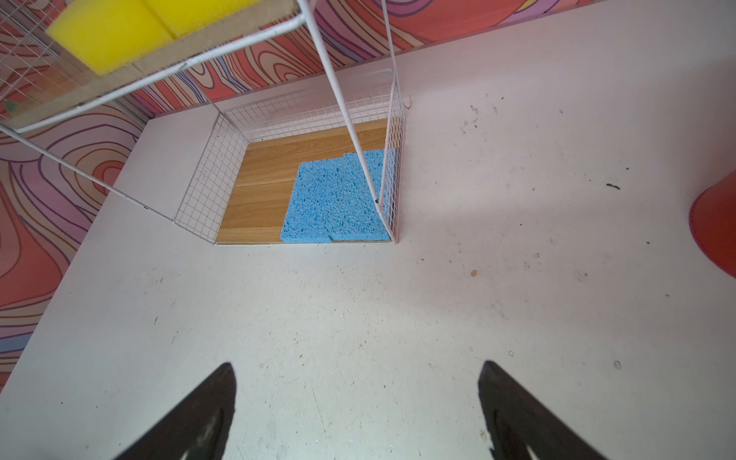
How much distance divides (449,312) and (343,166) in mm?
225

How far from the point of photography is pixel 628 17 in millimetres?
346

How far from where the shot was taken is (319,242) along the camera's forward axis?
34.7 centimetres

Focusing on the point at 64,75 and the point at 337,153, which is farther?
the point at 337,153

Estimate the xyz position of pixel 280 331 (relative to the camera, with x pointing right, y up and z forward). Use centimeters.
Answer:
(-9.2, -12.2, 32.9)

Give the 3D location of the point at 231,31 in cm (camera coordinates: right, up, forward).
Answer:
(-6.0, 9.2, 12.7)

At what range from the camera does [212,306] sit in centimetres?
38.1

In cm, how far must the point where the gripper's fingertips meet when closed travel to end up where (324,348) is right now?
22.5

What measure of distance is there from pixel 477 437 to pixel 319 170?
33.9 cm

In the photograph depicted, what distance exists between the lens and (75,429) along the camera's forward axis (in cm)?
37.5

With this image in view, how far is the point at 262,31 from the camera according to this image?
0.125 m

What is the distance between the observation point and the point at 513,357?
9.46 inches

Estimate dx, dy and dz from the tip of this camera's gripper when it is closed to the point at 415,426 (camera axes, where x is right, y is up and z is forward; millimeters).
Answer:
(61, -125, 150)

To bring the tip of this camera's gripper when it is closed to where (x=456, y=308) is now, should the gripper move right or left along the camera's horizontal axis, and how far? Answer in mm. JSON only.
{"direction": "right", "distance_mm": 111}

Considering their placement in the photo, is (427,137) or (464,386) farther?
(427,137)

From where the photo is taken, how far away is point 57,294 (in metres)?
0.527

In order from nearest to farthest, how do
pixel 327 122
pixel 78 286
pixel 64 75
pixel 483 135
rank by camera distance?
pixel 64 75, pixel 483 135, pixel 327 122, pixel 78 286

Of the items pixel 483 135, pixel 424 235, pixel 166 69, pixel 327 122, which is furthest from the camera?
pixel 327 122

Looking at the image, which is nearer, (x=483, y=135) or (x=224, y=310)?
(x=483, y=135)

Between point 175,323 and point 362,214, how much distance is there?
1.064ft

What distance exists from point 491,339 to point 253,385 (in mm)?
273

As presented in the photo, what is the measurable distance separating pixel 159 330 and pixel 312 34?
1.495ft

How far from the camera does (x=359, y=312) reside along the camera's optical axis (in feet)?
1.000

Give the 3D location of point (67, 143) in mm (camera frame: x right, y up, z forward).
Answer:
(-670, 189, 605)

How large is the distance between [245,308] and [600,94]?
0.524 metres

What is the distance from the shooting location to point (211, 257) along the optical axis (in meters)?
0.422

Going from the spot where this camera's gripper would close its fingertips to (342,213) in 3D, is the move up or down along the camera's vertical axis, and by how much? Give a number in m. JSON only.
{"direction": "up", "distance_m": 0.069}
